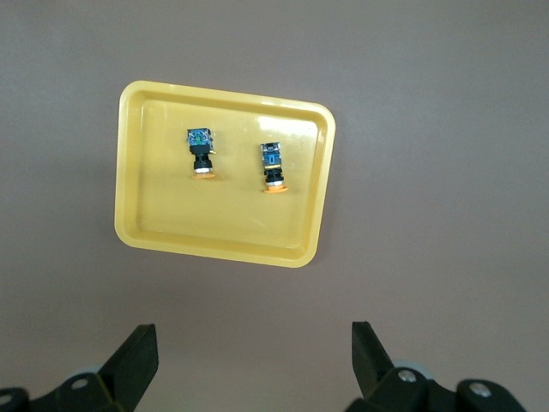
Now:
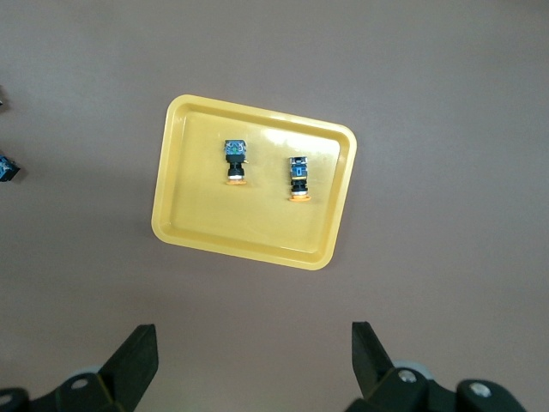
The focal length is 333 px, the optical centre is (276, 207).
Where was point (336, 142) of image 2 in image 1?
[313, 124]
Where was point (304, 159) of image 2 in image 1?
[276, 145]
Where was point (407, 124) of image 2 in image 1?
[391, 97]
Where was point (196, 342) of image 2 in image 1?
[176, 352]
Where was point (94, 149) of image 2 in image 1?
[46, 149]
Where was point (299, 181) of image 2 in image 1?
[273, 170]
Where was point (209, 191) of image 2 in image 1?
[176, 187]
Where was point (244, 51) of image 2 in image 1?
[201, 27]
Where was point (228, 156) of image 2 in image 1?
[192, 147]
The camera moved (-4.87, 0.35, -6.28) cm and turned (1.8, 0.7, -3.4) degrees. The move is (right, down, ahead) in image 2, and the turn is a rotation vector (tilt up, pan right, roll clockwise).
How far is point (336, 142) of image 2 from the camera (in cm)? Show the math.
Same point in image 1: (313, 124)
Lens distortion: small
Without the rotation = (313, 124) rotated by (-1.8, -0.7, 3.4) degrees = (313, 137)
Parallax in x = 313 - 336 = -23 px
Pixels from centre = 313 - 276 = 37 px
Depth = (focal length · move right - pixels from centre · move ahead) / parallax = (333 · (-4.87) - 37 · (-6.28)) / (-23) = (-1621.71 - (-232.36)) / (-23) = -1389.35 / (-23) = 60.4 cm
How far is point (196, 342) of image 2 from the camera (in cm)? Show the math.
Same point in image 1: (176, 352)
Lens distortion: small
Without the rotation = (176, 352) rotated by (-1.8, -0.7, 3.4) degrees = (161, 359)
Parallax in x = 161 - 196 = -35 px
Pixels from centre = 161 - 276 = -115 px
Depth = (focal length · move right - pixels from centre · move ahead) / parallax = (333 · (-4.87) - (-115) · (-6.28)) / (-35) = (-1621.71 - 722.2) / (-35) = -2343.91 / (-35) = 67.0 cm
